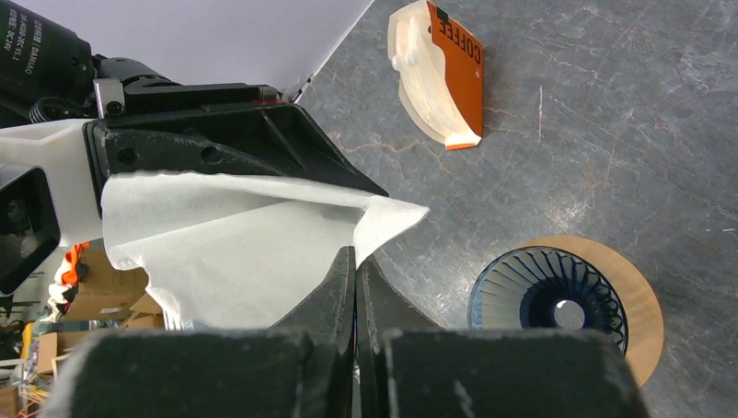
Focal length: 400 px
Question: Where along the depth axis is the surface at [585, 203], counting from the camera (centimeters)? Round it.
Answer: Its depth is about 42 cm.

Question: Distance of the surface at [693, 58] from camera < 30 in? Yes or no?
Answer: Yes

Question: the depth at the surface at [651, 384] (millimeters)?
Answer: Maybe 365 mm.

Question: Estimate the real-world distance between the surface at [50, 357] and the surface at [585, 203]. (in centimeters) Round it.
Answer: Best guess: 341 cm.

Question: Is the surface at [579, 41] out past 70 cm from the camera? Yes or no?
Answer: No

